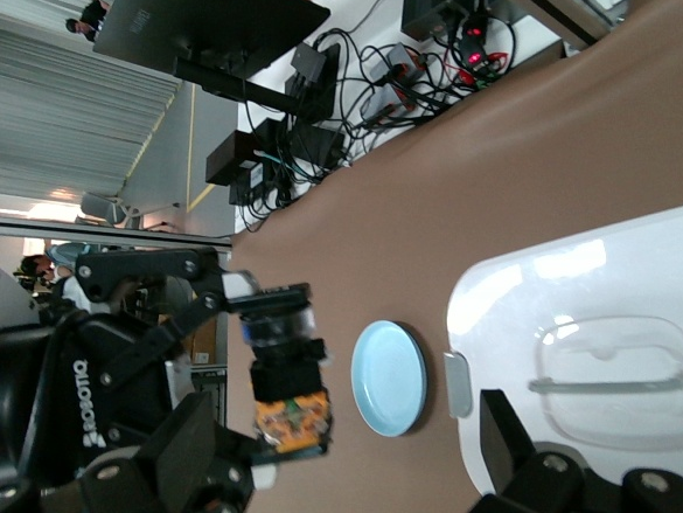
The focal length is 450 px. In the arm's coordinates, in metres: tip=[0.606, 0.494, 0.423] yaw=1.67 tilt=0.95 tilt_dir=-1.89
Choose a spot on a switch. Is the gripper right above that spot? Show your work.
Switch: pixel (287, 406)
Going straight down, the gripper lands at: (651, 363)
Offset right in the image ≈ -0.037 m
Offset up in the image ≈ -0.005 m
Image right, in the arm's axes = (cos(yaw), sin(yaw)) = (cos(1.67), sin(1.67)) = (-0.099, 0.995)
Image up, in the arm's axes = (-sin(yaw), cos(yaw)) = (-0.995, -0.099)
Move = offset right × image right + offset up × image up = -0.037 × (-0.099, 0.995) + (-0.005) × (-0.995, -0.099) = (0.009, -0.036) m
Target = tip + move = (0.606, 0.494) + (0.009, -0.036) = (0.615, 0.458) m
Length of the move = √(0.009² + (-0.036)²) = 0.037 m
Lined up (within 0.02 m)? 0.037 ≥ 0.02, so no
